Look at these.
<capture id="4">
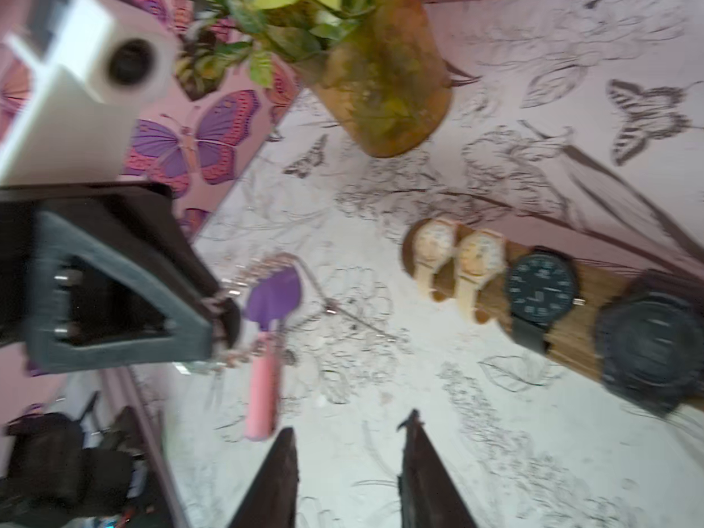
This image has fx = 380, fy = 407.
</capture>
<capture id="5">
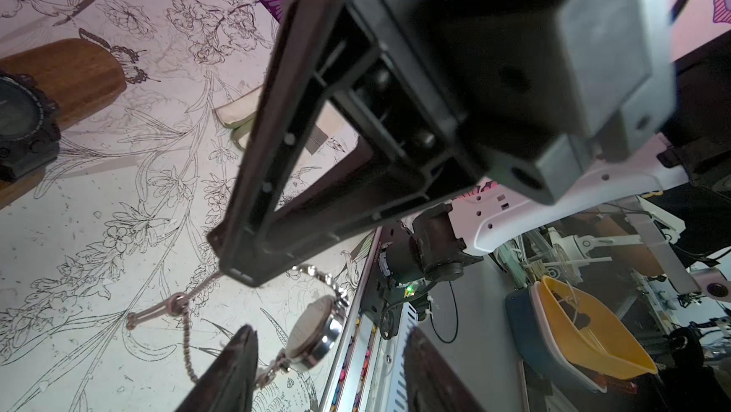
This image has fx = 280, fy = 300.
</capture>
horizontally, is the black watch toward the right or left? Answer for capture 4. Right
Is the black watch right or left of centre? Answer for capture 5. Left
